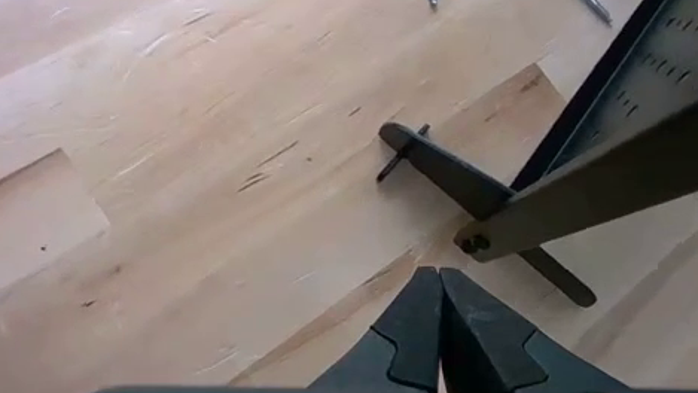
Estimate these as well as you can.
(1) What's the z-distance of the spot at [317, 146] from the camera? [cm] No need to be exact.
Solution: 25
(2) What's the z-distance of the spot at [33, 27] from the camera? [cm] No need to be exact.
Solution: 25
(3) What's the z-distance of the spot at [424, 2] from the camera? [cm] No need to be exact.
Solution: 27
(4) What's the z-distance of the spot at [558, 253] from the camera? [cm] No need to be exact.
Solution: 24
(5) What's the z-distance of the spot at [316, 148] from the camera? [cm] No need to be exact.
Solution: 25
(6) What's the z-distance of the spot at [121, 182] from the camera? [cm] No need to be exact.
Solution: 23
